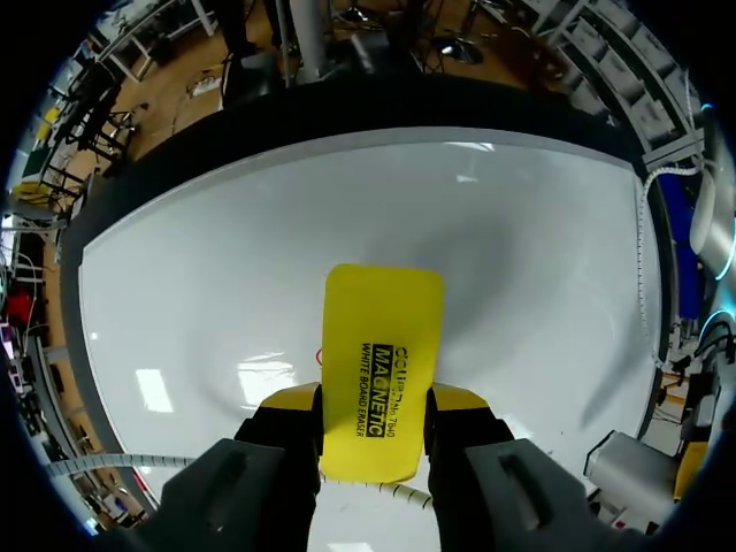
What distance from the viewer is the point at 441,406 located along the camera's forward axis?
87mm

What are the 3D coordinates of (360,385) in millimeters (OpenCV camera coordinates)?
(-6, 44, 95)

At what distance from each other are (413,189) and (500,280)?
92mm

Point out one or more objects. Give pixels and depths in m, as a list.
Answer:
- eraser [381,346]: 0.096 m
- whiteboard [206,265]: 0.154 m

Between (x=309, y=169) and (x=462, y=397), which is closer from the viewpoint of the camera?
(x=462, y=397)

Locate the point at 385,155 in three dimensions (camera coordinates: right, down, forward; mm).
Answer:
(9, -93, 162)

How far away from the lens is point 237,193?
156 millimetres

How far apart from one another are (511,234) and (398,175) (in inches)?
3.83

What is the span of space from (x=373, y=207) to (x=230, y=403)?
0.19 meters

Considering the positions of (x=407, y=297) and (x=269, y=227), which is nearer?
(x=407, y=297)

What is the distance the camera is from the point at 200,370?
150 mm

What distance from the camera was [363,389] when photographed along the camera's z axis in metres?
0.10

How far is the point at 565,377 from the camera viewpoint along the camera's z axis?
0.16m

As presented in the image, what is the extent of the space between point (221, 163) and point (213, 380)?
0.585ft

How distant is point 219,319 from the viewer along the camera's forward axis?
6.01 inches

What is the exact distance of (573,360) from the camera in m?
0.17

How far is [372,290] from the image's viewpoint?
0.315 ft

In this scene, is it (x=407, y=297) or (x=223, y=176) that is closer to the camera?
(x=407, y=297)
